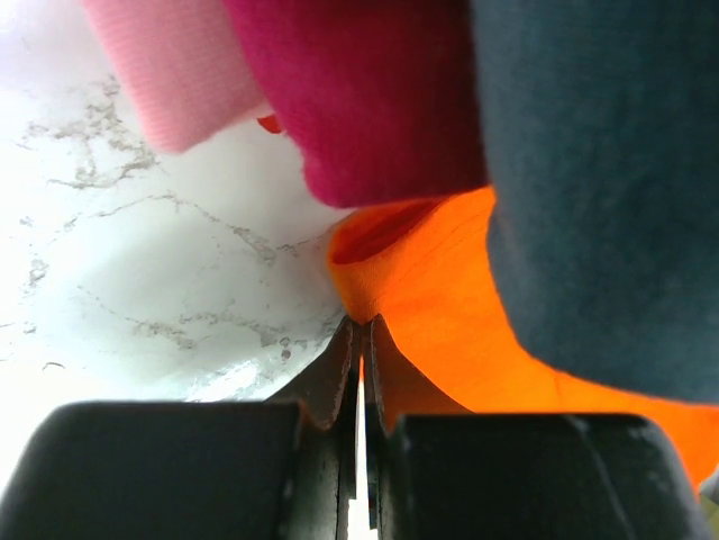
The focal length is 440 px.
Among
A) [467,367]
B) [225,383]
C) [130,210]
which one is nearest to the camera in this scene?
[130,210]

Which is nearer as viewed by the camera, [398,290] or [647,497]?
[647,497]

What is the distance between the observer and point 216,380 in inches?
5.18

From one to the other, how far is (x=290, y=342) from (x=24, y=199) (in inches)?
3.09

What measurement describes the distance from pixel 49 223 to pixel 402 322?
0.11 metres

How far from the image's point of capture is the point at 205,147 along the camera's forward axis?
107 mm

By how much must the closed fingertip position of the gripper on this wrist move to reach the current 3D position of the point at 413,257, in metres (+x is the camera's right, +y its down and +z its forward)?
(0.018, -0.023, 0.001)

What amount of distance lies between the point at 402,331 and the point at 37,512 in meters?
0.14

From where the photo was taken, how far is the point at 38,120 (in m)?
0.09

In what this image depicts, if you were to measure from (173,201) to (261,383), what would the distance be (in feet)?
0.21

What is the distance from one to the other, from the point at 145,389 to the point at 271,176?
0.07 meters

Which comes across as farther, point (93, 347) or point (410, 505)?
point (93, 347)

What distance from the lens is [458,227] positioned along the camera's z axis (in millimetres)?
155

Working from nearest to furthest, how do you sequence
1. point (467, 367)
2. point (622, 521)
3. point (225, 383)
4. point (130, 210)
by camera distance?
point (622, 521) < point (130, 210) < point (225, 383) < point (467, 367)

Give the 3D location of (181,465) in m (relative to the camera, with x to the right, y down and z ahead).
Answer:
(-0.013, 0.014, 0.031)

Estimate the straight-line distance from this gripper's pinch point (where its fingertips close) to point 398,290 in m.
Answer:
0.02

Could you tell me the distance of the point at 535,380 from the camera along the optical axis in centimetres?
21.6

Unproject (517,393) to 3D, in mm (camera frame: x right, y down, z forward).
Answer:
(73, 59, 212)

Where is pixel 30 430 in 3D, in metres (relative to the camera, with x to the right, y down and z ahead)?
(-0.083, 0.039, 0.108)

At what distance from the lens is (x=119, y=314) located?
0.11 meters

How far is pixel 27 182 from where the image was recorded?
9.1 centimetres

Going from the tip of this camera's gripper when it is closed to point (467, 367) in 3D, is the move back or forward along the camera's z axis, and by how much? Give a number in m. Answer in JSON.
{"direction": "forward", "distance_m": 0.038}

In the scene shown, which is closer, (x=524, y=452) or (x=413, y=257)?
(x=524, y=452)

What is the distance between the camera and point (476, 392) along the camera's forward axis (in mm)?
197

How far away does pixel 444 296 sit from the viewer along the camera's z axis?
0.17 metres

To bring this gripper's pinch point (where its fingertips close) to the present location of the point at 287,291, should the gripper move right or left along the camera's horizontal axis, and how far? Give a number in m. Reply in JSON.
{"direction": "left", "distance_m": 0.022}

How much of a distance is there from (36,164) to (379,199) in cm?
8.5
